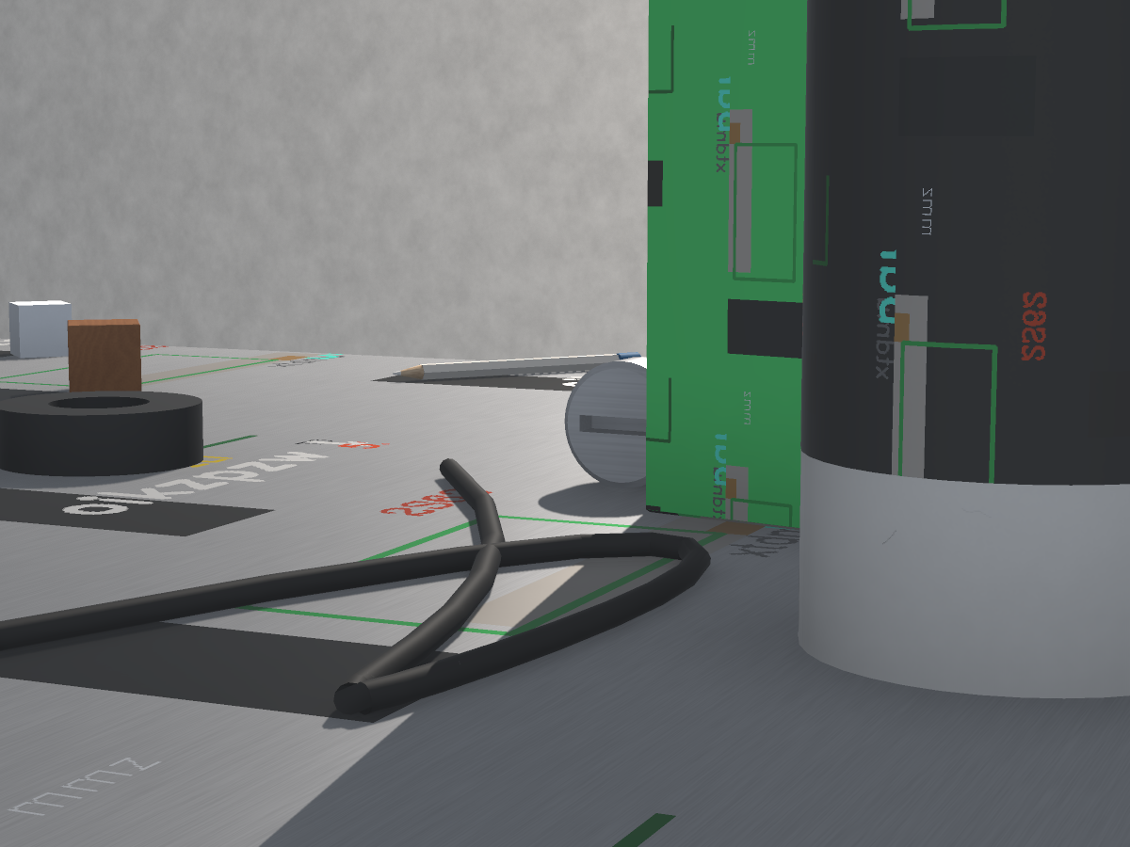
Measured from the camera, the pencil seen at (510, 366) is 955mm away.
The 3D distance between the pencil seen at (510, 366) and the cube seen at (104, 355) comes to 179mm.
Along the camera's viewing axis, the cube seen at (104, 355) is 880mm out.
